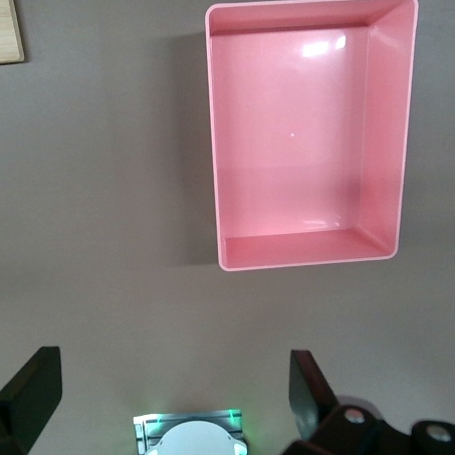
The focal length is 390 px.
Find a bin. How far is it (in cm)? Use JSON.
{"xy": [291, 143], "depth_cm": 57.3}
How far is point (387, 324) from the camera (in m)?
0.670
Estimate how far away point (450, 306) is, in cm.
66.6
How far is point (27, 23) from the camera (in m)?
0.512
